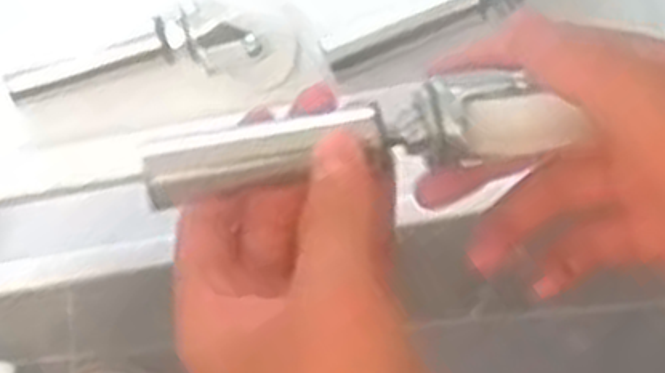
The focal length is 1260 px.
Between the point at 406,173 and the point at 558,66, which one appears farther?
the point at 406,173

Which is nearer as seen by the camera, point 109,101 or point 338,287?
point 338,287

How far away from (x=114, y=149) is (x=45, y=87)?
4.2cm

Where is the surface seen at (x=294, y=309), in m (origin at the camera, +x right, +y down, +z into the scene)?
(-0.010, 0.033, 0.333)

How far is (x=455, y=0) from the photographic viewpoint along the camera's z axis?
556 millimetres

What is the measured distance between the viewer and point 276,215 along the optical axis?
39.9 centimetres

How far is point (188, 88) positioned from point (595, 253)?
23.2cm

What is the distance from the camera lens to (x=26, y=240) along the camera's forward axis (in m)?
0.866

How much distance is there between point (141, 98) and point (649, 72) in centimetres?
28.4

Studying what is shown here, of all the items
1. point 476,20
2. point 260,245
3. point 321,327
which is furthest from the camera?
point 476,20

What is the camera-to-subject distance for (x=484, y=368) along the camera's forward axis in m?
0.855

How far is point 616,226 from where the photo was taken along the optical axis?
1.310 ft

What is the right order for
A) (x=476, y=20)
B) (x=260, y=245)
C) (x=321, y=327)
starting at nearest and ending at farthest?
(x=321, y=327)
(x=260, y=245)
(x=476, y=20)

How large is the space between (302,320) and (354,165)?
59 millimetres

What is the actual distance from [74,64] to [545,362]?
42.7 centimetres

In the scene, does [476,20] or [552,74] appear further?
[476,20]

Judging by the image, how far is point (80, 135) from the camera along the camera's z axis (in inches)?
22.56

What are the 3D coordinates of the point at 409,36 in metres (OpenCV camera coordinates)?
(0.035, -0.068, 0.566)

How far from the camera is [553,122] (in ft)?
1.220

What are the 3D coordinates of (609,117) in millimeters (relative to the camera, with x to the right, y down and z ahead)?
(76, -19, 344)

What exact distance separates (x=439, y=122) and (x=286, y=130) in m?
0.047

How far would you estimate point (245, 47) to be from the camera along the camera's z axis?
0.558 meters

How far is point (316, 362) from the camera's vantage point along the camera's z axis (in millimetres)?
330
